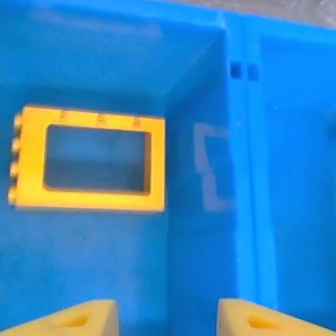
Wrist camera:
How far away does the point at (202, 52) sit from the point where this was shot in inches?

10.9

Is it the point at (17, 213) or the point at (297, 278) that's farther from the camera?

point at (297, 278)

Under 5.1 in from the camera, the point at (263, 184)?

no

